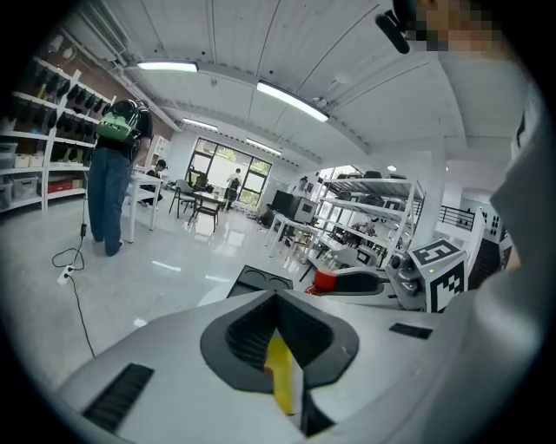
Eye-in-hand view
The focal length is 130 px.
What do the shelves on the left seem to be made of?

They seem to be made of white-painted metal.

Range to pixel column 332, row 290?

roughly 0.16 metres

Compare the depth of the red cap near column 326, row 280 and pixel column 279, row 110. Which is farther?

pixel column 279, row 110

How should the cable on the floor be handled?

Lift it gently, without yanking it.

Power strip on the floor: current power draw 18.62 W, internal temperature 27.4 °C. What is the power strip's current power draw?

The power strip is currently drawing 18.62 W.

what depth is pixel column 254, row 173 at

roughly 4.62 metres

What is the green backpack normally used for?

Carrying personal belongings.

